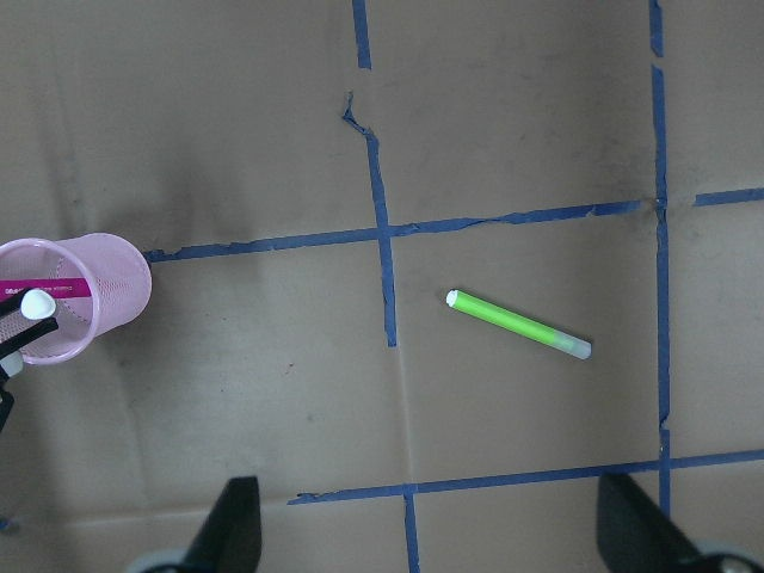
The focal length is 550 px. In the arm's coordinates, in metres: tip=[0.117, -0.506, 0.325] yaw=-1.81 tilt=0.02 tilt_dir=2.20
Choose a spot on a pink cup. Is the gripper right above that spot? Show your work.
Pink cup: pixel (102, 259)
Going straight down, the gripper lands at: (404, 312)
Offset right in the image ≈ -0.227 m
Offset up in the image ≈ 0.054 m
Image right, in the arm's axes = (cos(yaw), sin(yaw)) = (cos(-1.81), sin(-1.81)) = (-0.237, -0.972)
Image up, in the arm's axes = (-sin(yaw), cos(yaw)) = (0.972, -0.237)
Move = offset right × image right + offset up × image up = -0.227 × (-0.237, -0.972) + 0.054 × (0.972, -0.237) = (0.106, 0.208) m
New position = tip + move = (0.117, -0.506) + (0.106, 0.208) = (0.223, -0.298) m
Distance to move = √(0.106² + 0.208²) = 0.233 m
Lined up (within 0.02 m)? 0.233 ≥ 0.02, so no
